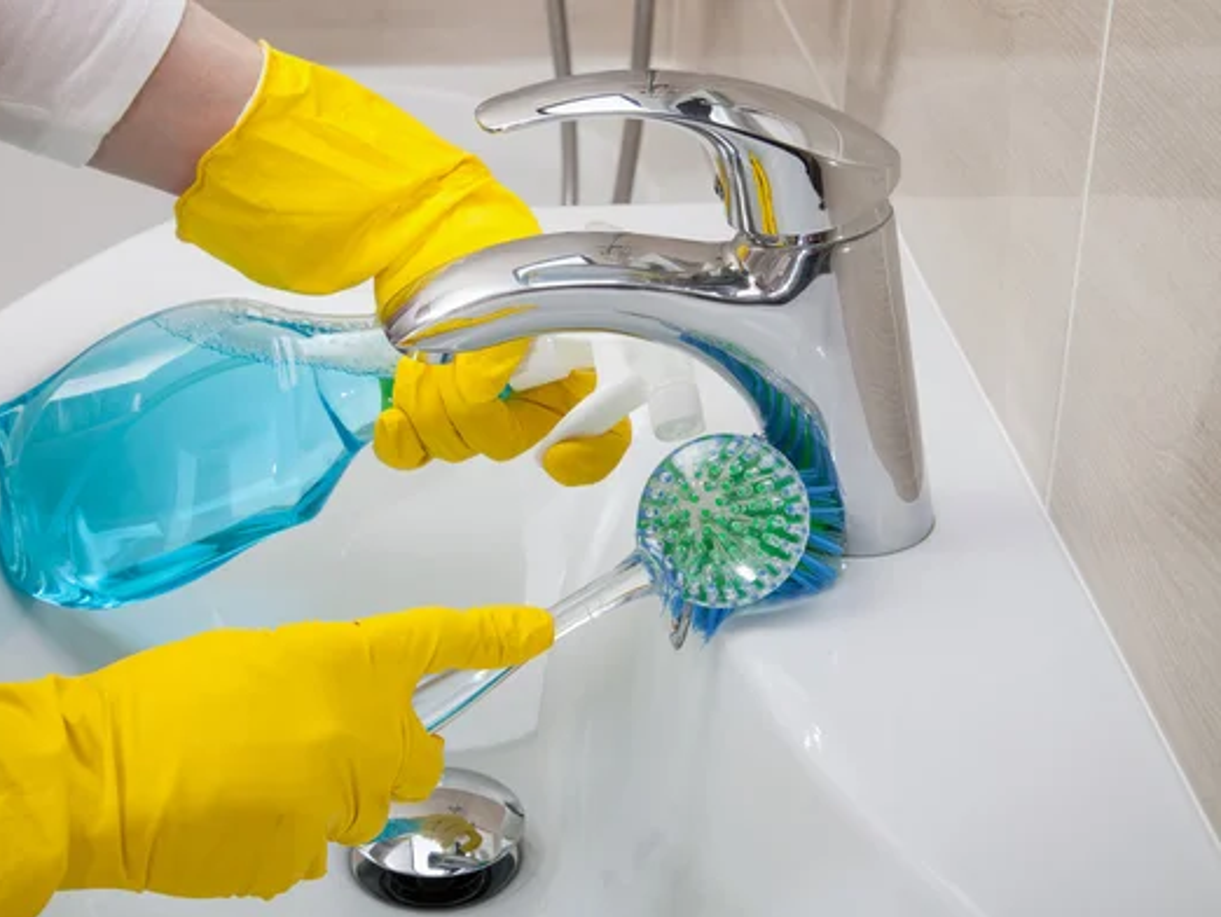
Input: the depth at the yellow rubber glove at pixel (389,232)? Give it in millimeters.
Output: The depth is 980 millimeters.
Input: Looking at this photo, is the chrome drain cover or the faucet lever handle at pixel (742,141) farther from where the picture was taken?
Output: Looks like the chrome drain cover.
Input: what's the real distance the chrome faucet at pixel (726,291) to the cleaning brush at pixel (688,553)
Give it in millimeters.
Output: roughly 94 millimeters
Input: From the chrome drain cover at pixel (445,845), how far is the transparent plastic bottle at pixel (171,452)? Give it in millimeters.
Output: They're about 186 millimeters apart.
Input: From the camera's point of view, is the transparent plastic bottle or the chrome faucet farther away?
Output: The transparent plastic bottle is deeper.
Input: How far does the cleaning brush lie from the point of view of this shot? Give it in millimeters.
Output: Estimated at 847 millimeters.
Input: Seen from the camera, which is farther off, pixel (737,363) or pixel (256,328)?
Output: Probably pixel (256,328).
